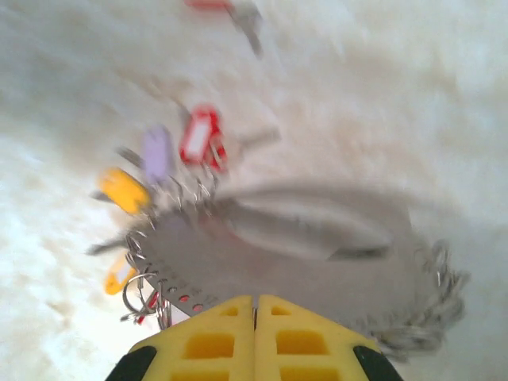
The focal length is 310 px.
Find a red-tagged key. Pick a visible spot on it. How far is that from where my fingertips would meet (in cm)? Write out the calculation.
Where the fingertips would meet: pixel (256, 311), depth: about 9.3 cm
Red-tagged key: pixel (202, 128), depth: about 25.0 cm
Ahead = object depth - fingertip depth = 25.0 - 9.3 = 15.7 cm
Right of the fingertips: about -4.2 cm
Down from the fingertips: about -8.7 cm
Total distance = sqrt(ahead^2 + right^2 + down^2) = sqrt(15.7^2 + (-4.2)^2 + (-8.7)^2) = 18.4 cm
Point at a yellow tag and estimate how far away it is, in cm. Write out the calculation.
Pixel: (119, 186)
Edges: (114, 203), (134, 178)
Apparent size = sqrt((134 - 114)^2 + (203 - 178)^2) = 32 px
Actual size: about 2.4 cm
Distance = focal length * actual size / apparent size = 310 * 2.4 / 32 = 23.2 cm
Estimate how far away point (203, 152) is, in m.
0.245
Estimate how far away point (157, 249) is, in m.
0.221
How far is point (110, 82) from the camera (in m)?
0.279
